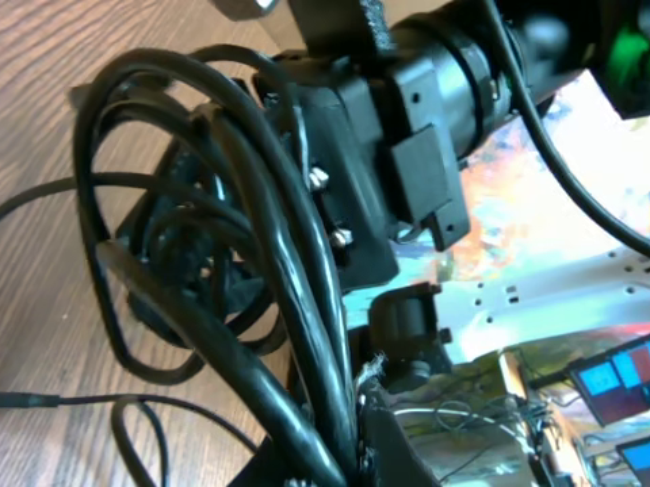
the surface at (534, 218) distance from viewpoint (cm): 104.7
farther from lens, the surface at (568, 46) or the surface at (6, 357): surface at (6, 357)
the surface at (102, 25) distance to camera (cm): 43.0
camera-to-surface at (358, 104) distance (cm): 11.7
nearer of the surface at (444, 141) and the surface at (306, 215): surface at (306, 215)
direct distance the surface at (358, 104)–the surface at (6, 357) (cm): 26.2
